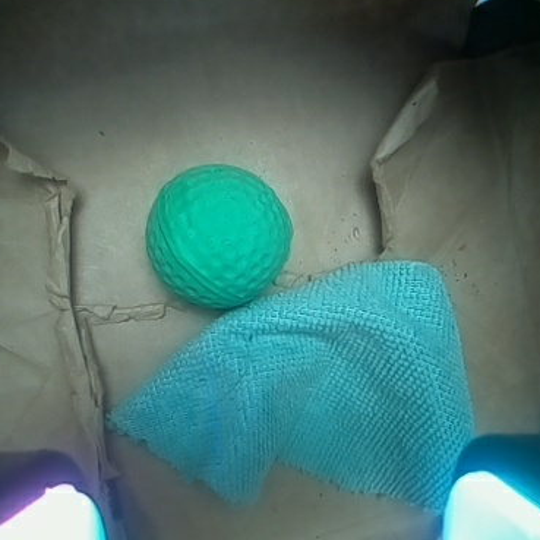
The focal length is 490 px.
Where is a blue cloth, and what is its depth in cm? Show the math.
Position in the image: (334, 378)
Opposite edges: (154, 377), (467, 386)
Apparent size = √((467 − 154)² + (386 − 377)²) = 313 px
True size ≈ 9.9 cm
Distance = focal length × true size ÷ apparent size = 490 × 9.9 ÷ 313 = 15.5 cm
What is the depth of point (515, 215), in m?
0.171
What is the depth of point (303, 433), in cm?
16.4
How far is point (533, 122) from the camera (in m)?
0.159
